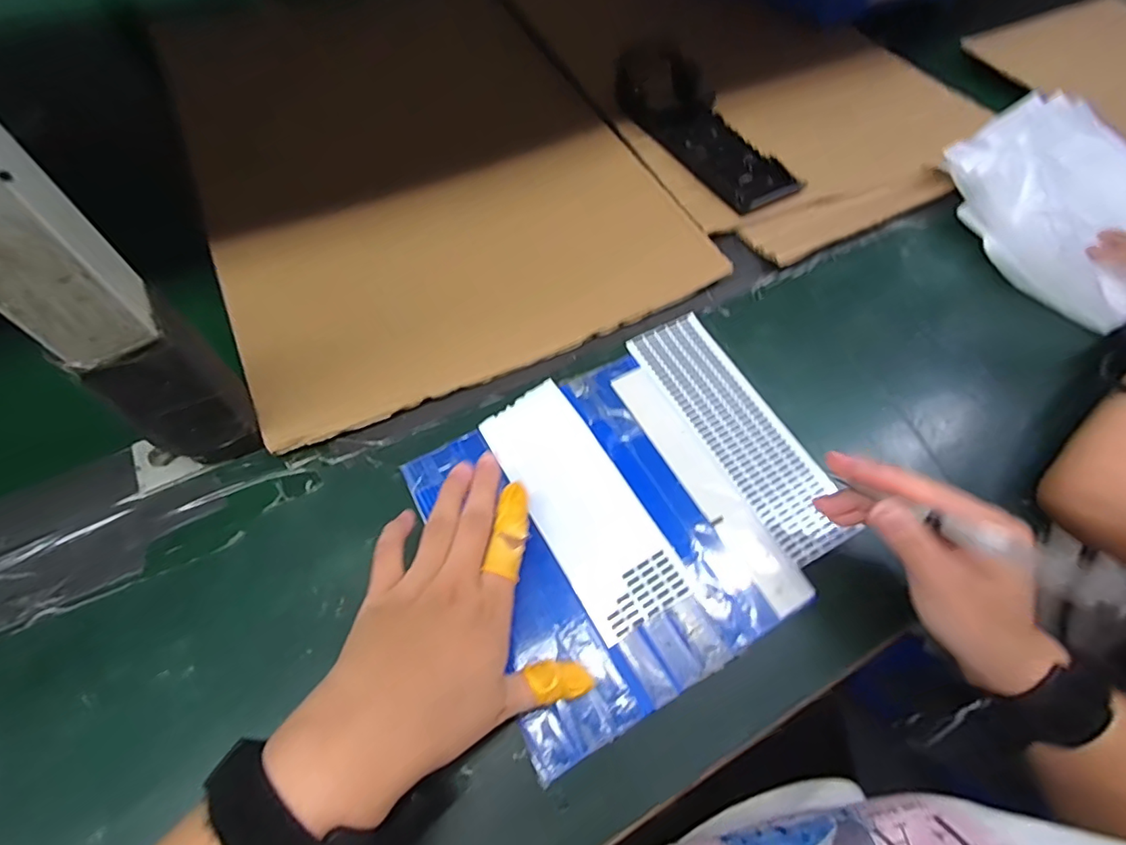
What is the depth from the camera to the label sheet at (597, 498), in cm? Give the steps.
Edges: (516, 400), (652, 616)
Physical size parallel to the image plane ~ 16.6 cm
Apparent size = sqrt((652 - 516)**2 + (616 - 400)**2) = 255 px
Focal length ~ 540 px
Distance from the camera = focal length * physical size / apparent size = 540 * 16.6 / 255 = 35.2 cm
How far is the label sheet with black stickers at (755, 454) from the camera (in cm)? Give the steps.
Edges: (660, 326), (833, 548)
Physical size parallel to the image plane ~ 20.6 cm
Apparent size = sqrt((833 - 660)**2 + (548 - 326)**2) = 281 px
Distance from the camera = focal length * physical size / apparent size = 540 * 20.6 / 281 = 39.6 cm
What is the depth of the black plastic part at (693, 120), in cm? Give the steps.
Edges: (624, 49), (764, 207)
Physical size parallel to the image plane ~ 20.2 cm
Apparent size = sqrt((764 - 624)**2 + (207 - 49)**2) = 211 px
Distance from the camera = focal length * physical size / apparent size = 540 * 20.2 / 211 = 51.7 cm
